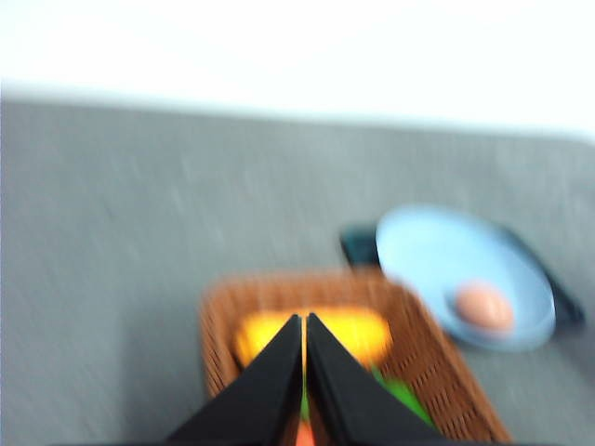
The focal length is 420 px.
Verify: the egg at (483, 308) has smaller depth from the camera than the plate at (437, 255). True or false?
True
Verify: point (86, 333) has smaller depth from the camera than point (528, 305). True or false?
True
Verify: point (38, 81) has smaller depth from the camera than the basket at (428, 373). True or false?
False
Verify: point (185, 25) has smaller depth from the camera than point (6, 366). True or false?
False
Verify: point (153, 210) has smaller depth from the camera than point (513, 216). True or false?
True
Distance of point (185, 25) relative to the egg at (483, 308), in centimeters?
Approximately 59.3 cm
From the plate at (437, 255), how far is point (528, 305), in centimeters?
Approximately 11.5 cm
